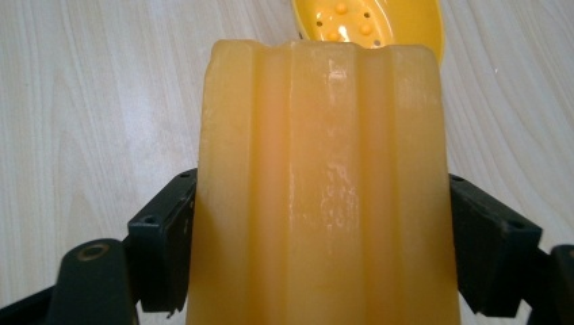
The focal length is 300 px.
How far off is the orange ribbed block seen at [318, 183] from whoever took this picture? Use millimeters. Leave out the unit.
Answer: 76
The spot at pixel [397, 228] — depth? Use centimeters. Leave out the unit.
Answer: 7.4
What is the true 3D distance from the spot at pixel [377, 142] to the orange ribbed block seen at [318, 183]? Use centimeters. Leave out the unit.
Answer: 1.9
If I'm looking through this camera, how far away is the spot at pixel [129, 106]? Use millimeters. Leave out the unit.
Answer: 203
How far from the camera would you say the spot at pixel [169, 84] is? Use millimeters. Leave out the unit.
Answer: 207
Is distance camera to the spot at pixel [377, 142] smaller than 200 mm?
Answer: yes
